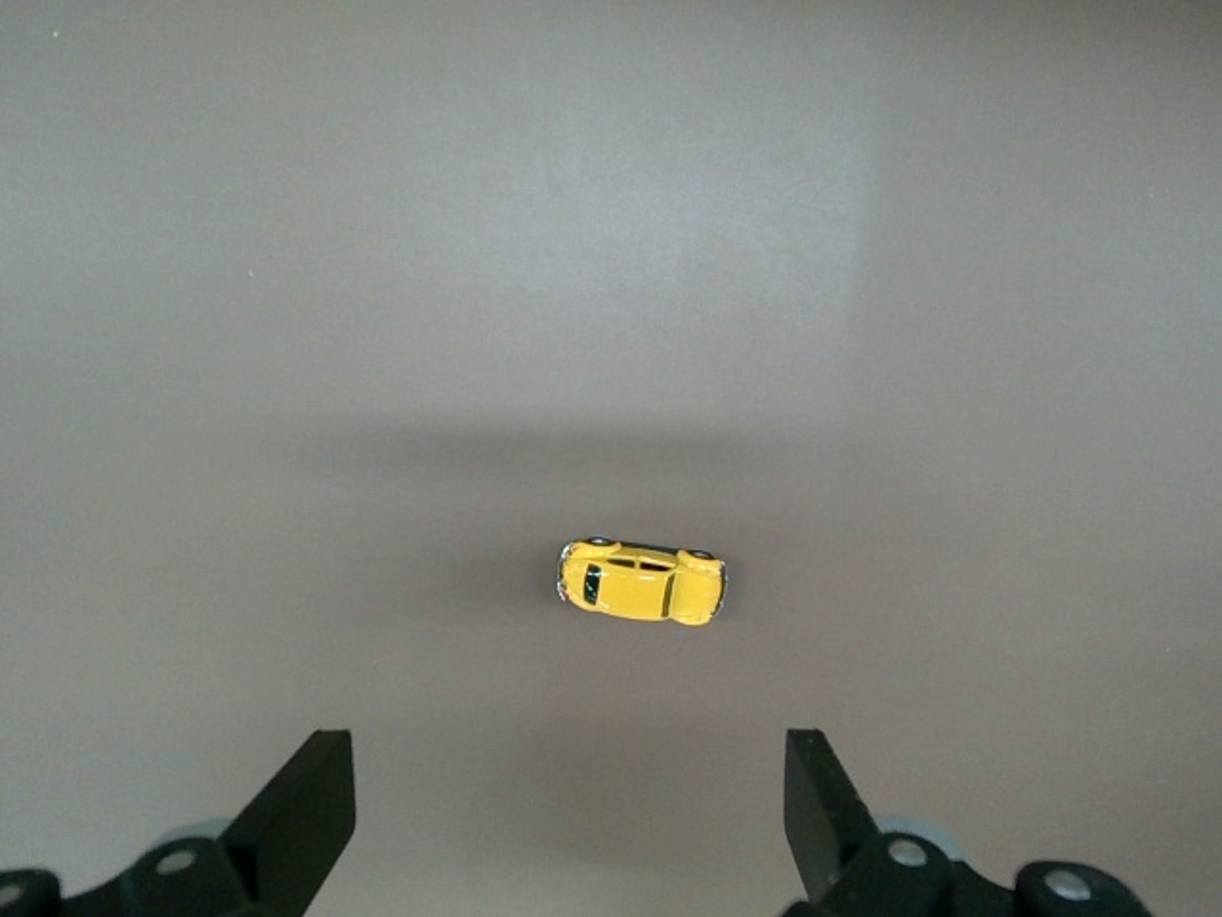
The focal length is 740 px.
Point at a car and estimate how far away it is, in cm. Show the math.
Pixel: (634, 581)
Edges: (557, 570), (724, 592)
Size in the image = √((724 − 557)² + (592 − 570)²) = 168 px
Physical size ≈ 11.1 cm
Depth = focal length × physical size ÷ size in the image = 740 × 11.1 ÷ 168 = 48.9 cm
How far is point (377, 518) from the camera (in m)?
0.496
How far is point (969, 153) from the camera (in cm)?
45.5
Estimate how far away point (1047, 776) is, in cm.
54.2
